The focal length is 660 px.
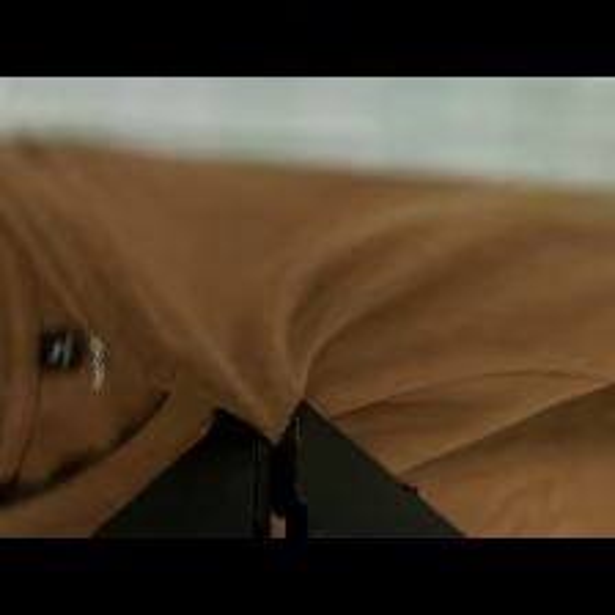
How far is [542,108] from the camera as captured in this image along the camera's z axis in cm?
34.2

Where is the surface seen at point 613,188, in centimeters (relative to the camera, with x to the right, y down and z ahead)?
(18.3, -7.3, 37.0)

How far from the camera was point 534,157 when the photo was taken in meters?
0.344

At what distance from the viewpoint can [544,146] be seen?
34.4cm

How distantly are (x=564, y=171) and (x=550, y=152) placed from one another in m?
0.016

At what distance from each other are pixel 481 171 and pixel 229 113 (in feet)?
0.448

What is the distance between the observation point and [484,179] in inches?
12.86

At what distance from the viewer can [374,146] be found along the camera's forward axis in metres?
0.303

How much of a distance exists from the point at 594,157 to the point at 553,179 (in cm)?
3.1

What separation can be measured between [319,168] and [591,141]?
16.7cm

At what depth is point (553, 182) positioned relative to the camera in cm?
35.2

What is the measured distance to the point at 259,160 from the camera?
280mm

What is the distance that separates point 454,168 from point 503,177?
32 millimetres

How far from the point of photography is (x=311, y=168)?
0.951 ft

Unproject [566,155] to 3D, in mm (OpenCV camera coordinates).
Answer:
(149, -87, 351)

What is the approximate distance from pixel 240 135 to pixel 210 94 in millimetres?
20

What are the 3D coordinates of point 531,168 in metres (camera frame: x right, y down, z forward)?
(0.128, -0.078, 0.345)

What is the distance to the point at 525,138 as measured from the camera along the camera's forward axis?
33.8 cm
